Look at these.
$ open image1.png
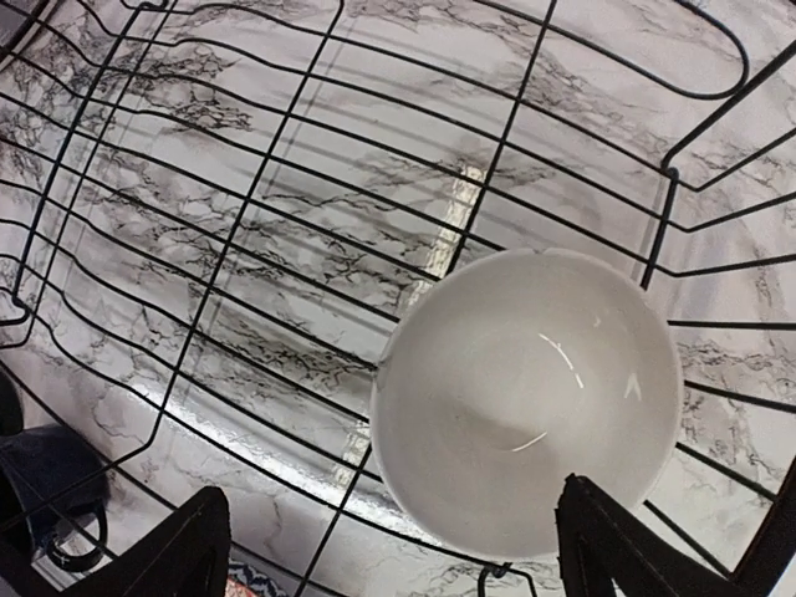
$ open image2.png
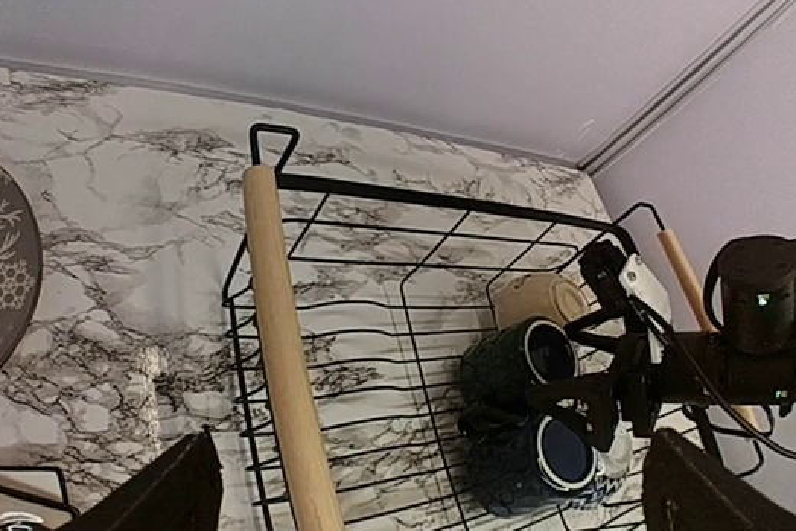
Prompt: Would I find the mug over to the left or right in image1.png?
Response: left

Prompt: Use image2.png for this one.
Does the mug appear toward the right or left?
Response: right

